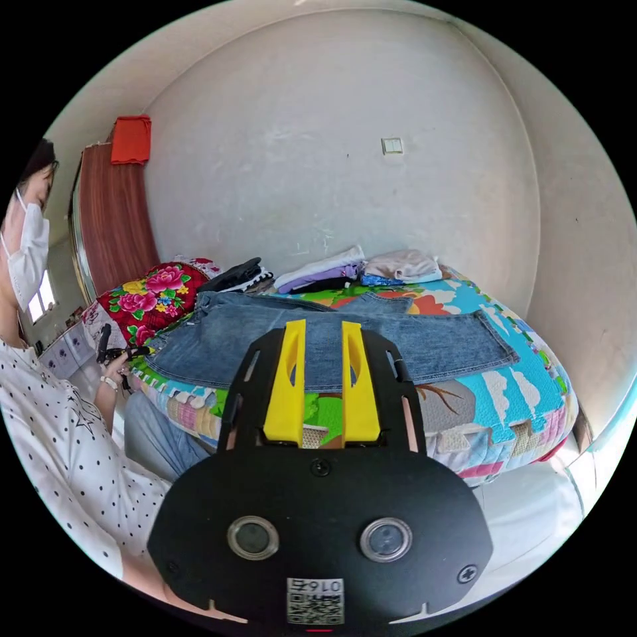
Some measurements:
The surface at <292, 265> to the surface at <217, 211>, how far? Answer in cm.

About 72 cm.

What's the camera's distance to the surface at <190, 244>? Answer in cm.

Depth: 128 cm.

the depth at the surface at <448, 193>? Answer in cm.

About 77 cm from the camera.

Between the surface at <292, 265> and the surface at <417, 168>, which is further from where the shot was taken?

Looks like the surface at <292, 265>.

How far does the surface at <457, 417> lie from the point of view of this shot? Answer in cm.

About 22 cm.

For this photo, is the surface at <217, 211> or the surface at <453, 442> closer to the camera?

The surface at <453, 442> is nearer the lens.

how far apart the surface at <457, 417> and the surface at <417, 168>
Answer in cm.

Looks like 119 cm.

Estimate, in the real 3D scene, the distance from the surface at <453, 442> to the surface at <448, 193>. Answer in cm.

Close to 122 cm.

